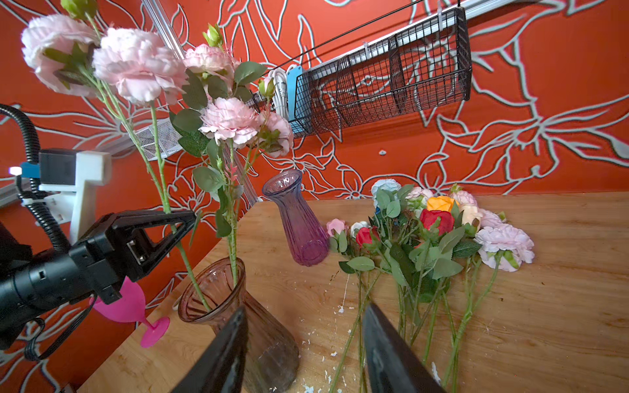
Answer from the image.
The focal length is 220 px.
With respect to the brown vase seen at (x=272, y=364), does a rightward slide of the gripper in the camera image move it away from it or toward it?
Away from it
From the camera's view, to sweep the brown vase seen at (x=272, y=364) away from the gripper, do you sweep to the right?
No
Suppose we store range-from-camera for the purple vase seen at (x=306, y=236) and the brown vase seen at (x=272, y=364). Which gets the maximum of the two ranges, the brown vase seen at (x=272, y=364) or the purple vase seen at (x=306, y=236)?
The purple vase
Viewing this photo on a small screen that starts at the top and scrolls down, which of the purple vase seen at (x=306, y=236) or the brown vase seen at (x=272, y=364) comes into view last?
The brown vase
A gripper starting at the camera moves straight at a fixed speed. Which of the purple vase seen at (x=306, y=236) or the brown vase seen at (x=272, y=364) takes more time to reach?
The purple vase
